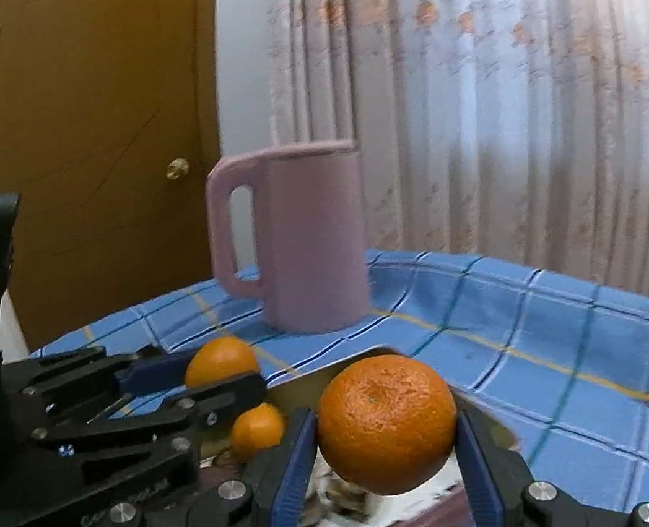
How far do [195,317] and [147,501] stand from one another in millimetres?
400

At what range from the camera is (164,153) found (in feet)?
3.22

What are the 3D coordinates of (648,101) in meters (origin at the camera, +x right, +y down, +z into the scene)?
(1.302, -0.770, 1.065)

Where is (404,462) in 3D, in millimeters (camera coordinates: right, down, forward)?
(21, 55, 93)

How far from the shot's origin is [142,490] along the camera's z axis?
0.09 m

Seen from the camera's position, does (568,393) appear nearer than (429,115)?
Yes

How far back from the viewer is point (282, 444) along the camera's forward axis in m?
0.09

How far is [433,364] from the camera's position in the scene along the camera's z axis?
342 mm

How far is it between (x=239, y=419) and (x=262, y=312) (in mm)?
276

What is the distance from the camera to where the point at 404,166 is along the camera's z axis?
1.05m

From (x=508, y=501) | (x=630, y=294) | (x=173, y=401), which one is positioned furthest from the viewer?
(x=630, y=294)

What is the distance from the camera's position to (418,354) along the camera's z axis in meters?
0.36

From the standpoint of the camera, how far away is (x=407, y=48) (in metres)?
0.97

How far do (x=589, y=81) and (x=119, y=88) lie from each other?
1.48m

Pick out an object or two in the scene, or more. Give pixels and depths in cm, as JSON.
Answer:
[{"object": "wooden door", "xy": [101, 141], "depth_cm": 87.6}]

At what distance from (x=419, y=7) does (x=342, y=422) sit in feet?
3.84

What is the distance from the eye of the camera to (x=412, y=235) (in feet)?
3.67

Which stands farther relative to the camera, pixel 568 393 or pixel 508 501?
pixel 568 393
